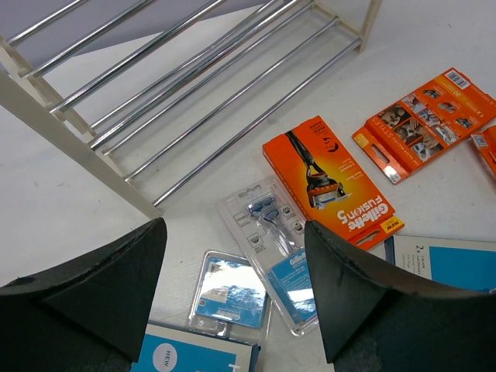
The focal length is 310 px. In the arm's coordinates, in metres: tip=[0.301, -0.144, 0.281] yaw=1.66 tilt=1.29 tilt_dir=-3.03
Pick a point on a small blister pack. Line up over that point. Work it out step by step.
Small blister pack: at (229, 291)
Going straight down, the gripper lands at: (255, 282)
Error right in the image ≈ -0.033 m
Error up in the image ≈ -0.010 m
Image right, in the arm's axes = (cos(yaw), sin(yaw)) = (cos(1.66), sin(1.66)) = (-0.089, 0.996)
Image up, in the arm's axes = (-sin(yaw), cos(yaw)) = (-0.996, -0.089)
Move = error right × image right + error up × image up = -0.033 × (-0.089, 0.996) + (-0.010) × (-0.996, -0.089) = (0.013, -0.032) m
Target = tip + move = (0.301, -0.144) + (0.013, -0.032) = (0.314, -0.176) m
Length of the move = √(0.013² + (-0.032)²) = 0.035 m
Lined up before the move (within 0.02 m)? 0.035 ≥ 0.02, so no
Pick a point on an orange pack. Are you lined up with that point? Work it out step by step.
Orange pack: at (333, 182)
Going straight down, the gripper lands at: (255, 282)
Error right in the image ≈ 0.105 m
Error up in the image ≈ 0.130 m
Image right, in the arm's axes = (cos(yaw), sin(yaw)) = (cos(1.66), sin(1.66)) = (-0.089, 0.996)
Image up, in the arm's axes = (-sin(yaw), cos(yaw)) = (-0.996, -0.089)
Move = error right × image right + error up × image up = 0.105 × (-0.089, 0.996) + 0.130 × (-0.996, -0.089) = (-0.139, 0.093) m
Target = tip + move = (0.301, -0.144) + (-0.139, 0.093) = (0.162, -0.051) m
Length of the move = √((-0.139)² + 0.093²) = 0.167 m
Lined up (within 0.02 m)? 0.167 ≥ 0.02, so no
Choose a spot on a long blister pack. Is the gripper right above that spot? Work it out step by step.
Long blister pack: at (279, 248)
Going straight down, the gripper lands at: (255, 282)
Error right in the image ≈ 0.030 m
Error up in the image ≈ 0.043 m
Image right, in the arm's axes = (cos(yaw), sin(yaw)) = (cos(1.66), sin(1.66)) = (-0.089, 0.996)
Image up, in the arm's axes = (-sin(yaw), cos(yaw)) = (-0.996, -0.089)
Move = error right × image right + error up × image up = 0.030 × (-0.089, 0.996) + 0.043 × (-0.996, -0.089) = (-0.045, 0.026) m
Target = tip + move = (0.301, -0.144) + (-0.045, 0.026) = (0.256, -0.118) m
Length of the move = √((-0.045)² + 0.026²) = 0.052 m
Lined up (within 0.02 m)? 0.052 ≥ 0.02, so no
